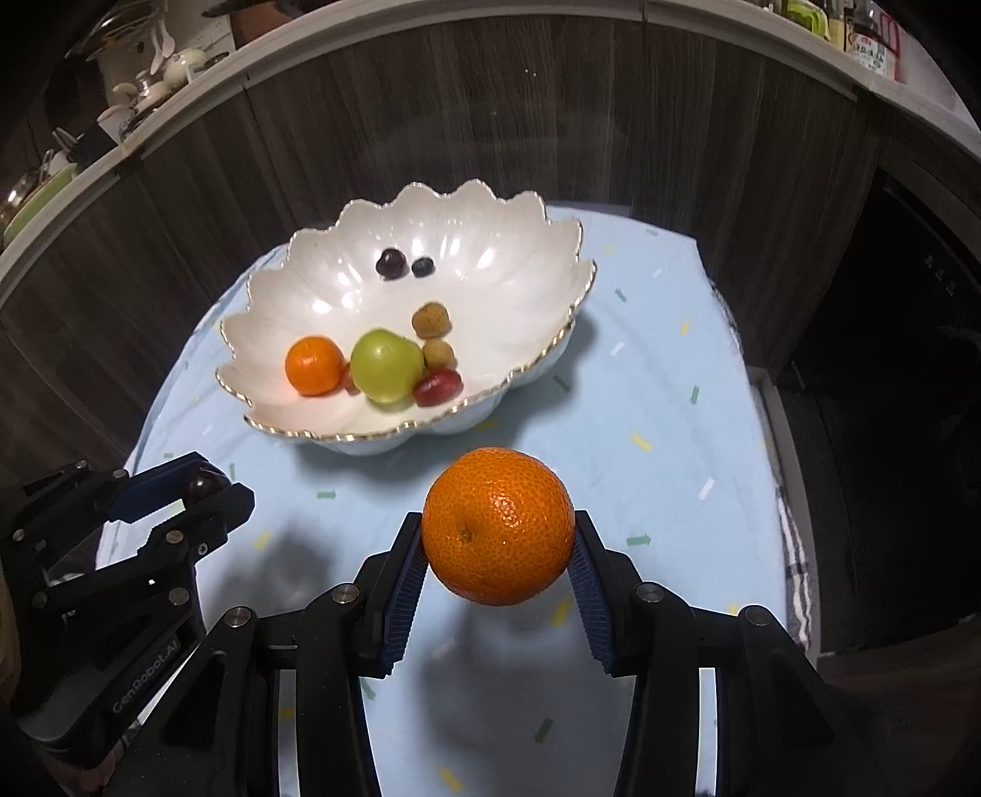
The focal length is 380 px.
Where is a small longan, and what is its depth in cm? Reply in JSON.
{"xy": [430, 322], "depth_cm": 26.9}
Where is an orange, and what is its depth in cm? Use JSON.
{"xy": [498, 521], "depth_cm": 9.5}
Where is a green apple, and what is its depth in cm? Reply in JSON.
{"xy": [386, 361], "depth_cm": 22.3}
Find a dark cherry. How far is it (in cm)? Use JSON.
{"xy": [390, 264], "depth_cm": 32.2}
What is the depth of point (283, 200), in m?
0.520
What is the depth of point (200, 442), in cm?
25.7
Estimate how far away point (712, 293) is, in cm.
28.3
